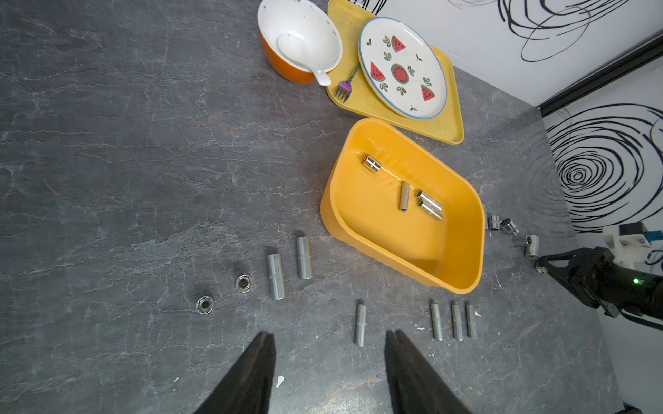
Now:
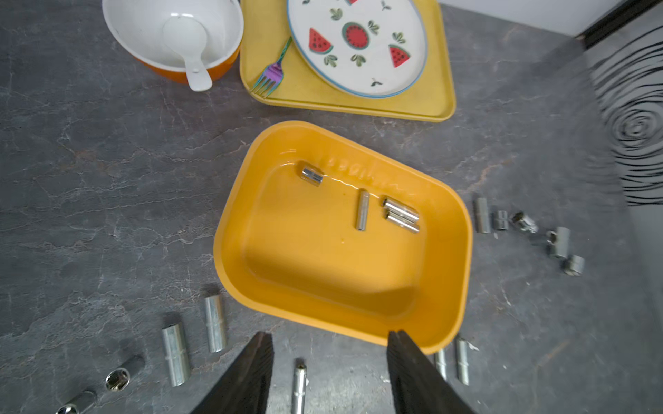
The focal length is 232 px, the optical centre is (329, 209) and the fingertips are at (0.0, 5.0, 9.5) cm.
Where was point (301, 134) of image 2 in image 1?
[380, 129]
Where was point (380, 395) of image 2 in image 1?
[415, 338]
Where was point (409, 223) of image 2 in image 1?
[435, 211]
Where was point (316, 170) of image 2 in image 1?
[376, 161]
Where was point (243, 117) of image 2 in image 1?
[323, 114]
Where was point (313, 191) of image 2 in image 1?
[371, 176]
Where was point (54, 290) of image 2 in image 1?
[187, 213]
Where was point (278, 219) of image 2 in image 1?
[348, 192]
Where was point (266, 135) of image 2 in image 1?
[360, 124]
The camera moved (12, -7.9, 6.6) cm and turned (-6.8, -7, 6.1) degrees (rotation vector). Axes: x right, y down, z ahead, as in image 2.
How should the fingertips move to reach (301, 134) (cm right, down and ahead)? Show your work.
Match in image 1: (380, 129)
Lens distortion: small
Corrected for the turn = (380, 129) rotated by (6.8, 7, -6.1) degrees = (403, 86)
Shift in x = 403 - 301 = 102 px
Pixels from centre = 403 - 329 = 74 px
Depth = (focal length * move right - pixels from centre * move ahead) / shift = (232 * 12 - 74 * 6.6) / 102 = (2784 - 488.4) / 102 = 2295.6 / 102 = 22.5 cm
Right of the camera ≈ -2.7 cm
Down from the camera ≈ -6.9 cm
Offset = (right, down, depth) - fingertips = (-2.7, -6.9, 22.5) - (0.0, 5.0, 9.5) = (-2.7, -11.9, 13.0) cm
Between the fingers? no
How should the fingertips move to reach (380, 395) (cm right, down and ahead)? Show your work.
Match in image 1: (415, 338)
Lens distortion: small
Corrected for the turn = (415, 338) rotated by (6.8, 7, -6.1) degrees = (455, 299)
Shift in y = 299 - 395 = -96 px
Pixels from centre = 299 - 209 = 90 px
Depth = (focal length * move down - pixels from centre * move ahead) / shift = (232 * (-7.9) - 90 * 6.6) / (-96) = (-1832.8 - 594) / (-96) = -2426.8 / (-96) = 25.3 cm
Right of the camera ≈ 5.5 cm
Down from the camera ≈ 19.1 cm
Offset = (right, down, depth) - fingertips = (5.5, 19.1, 25.3) - (0.0, 5.0, 9.5) = (5.5, 14.1, 15.8) cm
Between the fingers? no
